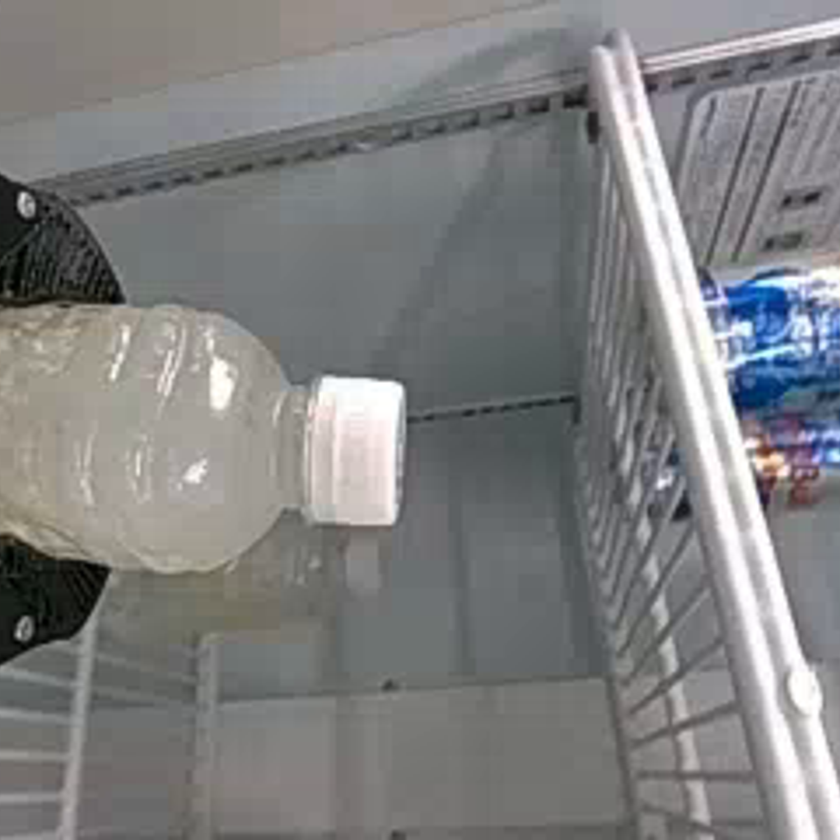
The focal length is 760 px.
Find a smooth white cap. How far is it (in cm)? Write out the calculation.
Location: (358, 407)
Opposite edges: (355, 379), (355, 523)
Span in the image = 523 − 379 = 144 px
Actual span ≈ 2.9 cm
Distance = focal length × actual span / span in the image = 760 × 2.9 / 144 = 15.3 cm
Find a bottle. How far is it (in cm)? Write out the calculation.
Location: (99, 428)
Opposite edges: (66, 309), (66, 554)
Span in the image = 554 − 309 = 245 px
Actual span ≈ 4.7 cm
Distance = focal length × actual span / span in the image = 760 × 4.7 / 245 = 14.6 cm
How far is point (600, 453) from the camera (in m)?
0.49
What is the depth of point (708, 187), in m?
0.36
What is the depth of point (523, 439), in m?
0.58
